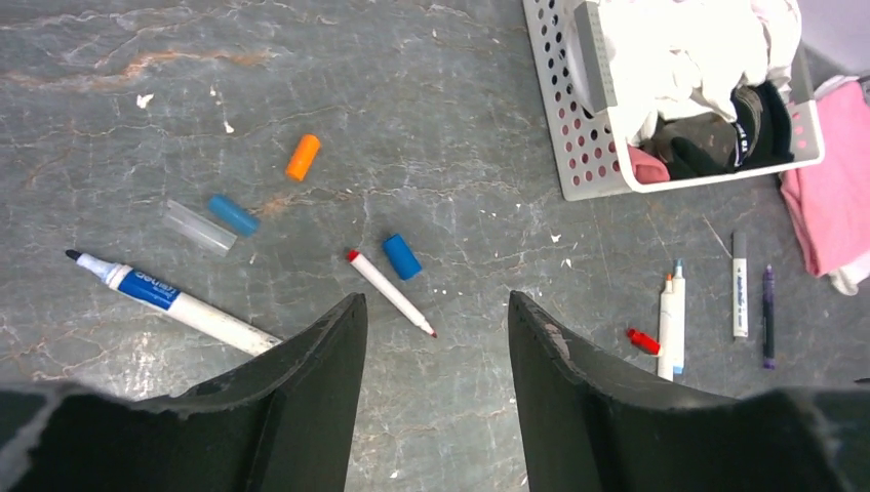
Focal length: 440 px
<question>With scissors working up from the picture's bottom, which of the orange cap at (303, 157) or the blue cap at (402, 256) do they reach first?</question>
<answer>The blue cap.</answer>
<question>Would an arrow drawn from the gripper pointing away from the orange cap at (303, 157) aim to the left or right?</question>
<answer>Right.</answer>
